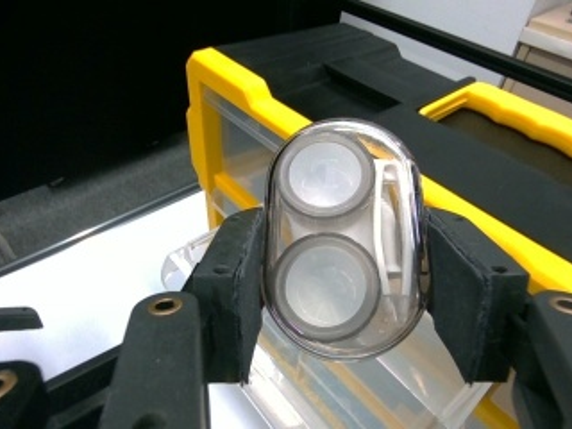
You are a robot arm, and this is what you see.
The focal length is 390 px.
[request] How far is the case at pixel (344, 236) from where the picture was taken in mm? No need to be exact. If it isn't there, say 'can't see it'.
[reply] 79
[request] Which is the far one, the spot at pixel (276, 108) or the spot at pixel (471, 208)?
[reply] spot at pixel (276, 108)
